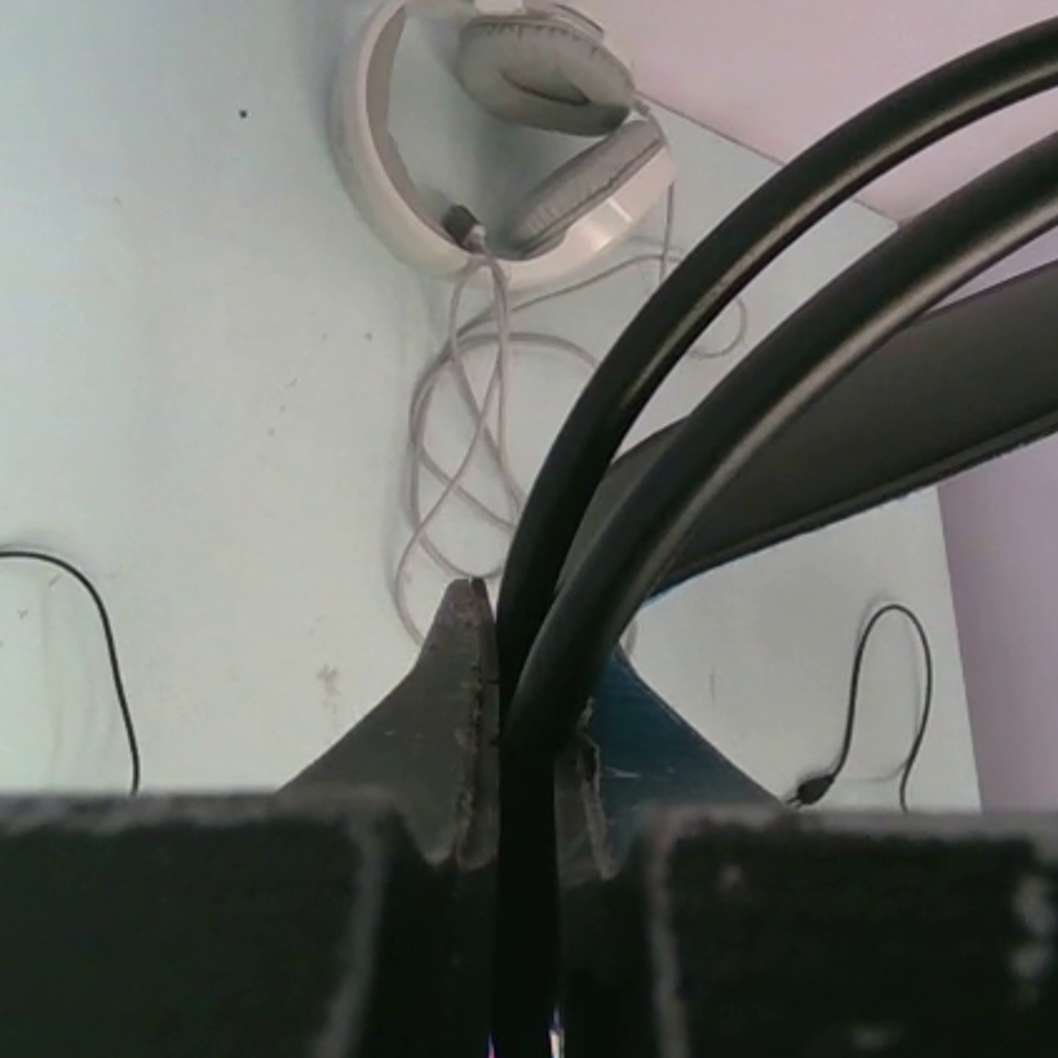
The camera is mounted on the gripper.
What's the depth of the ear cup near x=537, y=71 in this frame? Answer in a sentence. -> It's 649 millimeters away.
